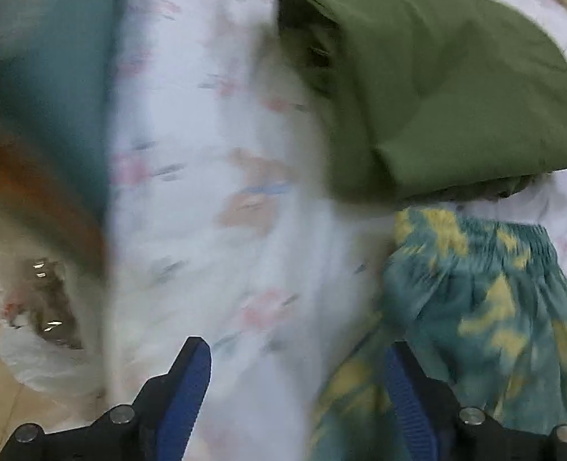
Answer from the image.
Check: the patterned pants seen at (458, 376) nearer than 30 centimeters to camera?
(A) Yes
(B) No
A
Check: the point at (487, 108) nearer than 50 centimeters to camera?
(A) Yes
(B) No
A
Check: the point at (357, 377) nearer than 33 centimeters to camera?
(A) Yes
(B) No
A
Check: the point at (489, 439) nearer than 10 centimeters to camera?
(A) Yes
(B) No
A
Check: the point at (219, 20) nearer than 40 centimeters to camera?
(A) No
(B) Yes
B
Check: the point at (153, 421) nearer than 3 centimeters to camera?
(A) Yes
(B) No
B
